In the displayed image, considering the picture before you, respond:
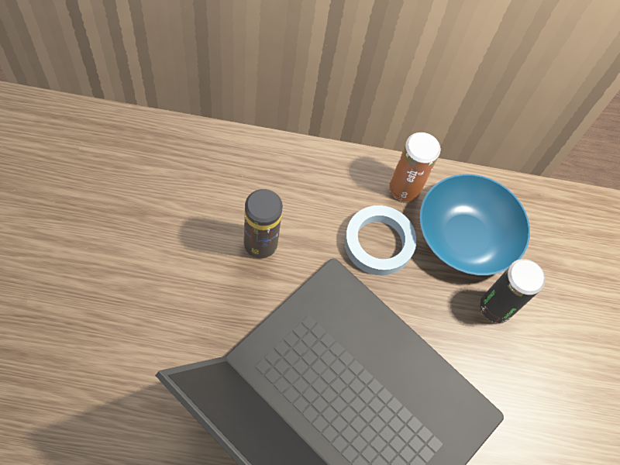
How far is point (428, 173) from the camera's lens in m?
1.09

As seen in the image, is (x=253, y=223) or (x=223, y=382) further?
(x=253, y=223)

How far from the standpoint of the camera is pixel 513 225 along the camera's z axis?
114.3 cm

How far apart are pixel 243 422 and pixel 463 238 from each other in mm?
485

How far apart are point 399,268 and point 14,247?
1.926ft

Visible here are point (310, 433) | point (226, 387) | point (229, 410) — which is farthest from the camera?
point (310, 433)

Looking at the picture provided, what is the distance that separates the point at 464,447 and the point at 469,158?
0.95 m

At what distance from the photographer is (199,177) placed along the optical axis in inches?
45.45

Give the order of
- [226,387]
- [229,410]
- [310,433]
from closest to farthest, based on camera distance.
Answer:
[229,410], [226,387], [310,433]

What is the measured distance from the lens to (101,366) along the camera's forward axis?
1.01 meters

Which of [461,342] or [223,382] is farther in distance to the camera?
[461,342]

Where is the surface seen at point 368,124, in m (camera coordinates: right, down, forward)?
(0.142, -0.262, 1.727)

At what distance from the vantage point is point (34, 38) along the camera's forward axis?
161.6cm

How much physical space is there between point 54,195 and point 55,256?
0.10m

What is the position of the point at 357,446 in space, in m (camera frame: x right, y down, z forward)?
(0.066, 0.295, 0.984)

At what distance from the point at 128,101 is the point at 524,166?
1.01 m

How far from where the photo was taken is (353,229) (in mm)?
1114

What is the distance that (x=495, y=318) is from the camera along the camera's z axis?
1076 millimetres

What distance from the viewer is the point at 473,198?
1169mm

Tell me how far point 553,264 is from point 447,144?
2.183 ft

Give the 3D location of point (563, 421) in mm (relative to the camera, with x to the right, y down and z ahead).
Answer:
(371, 277, 1039)

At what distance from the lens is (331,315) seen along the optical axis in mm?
1062
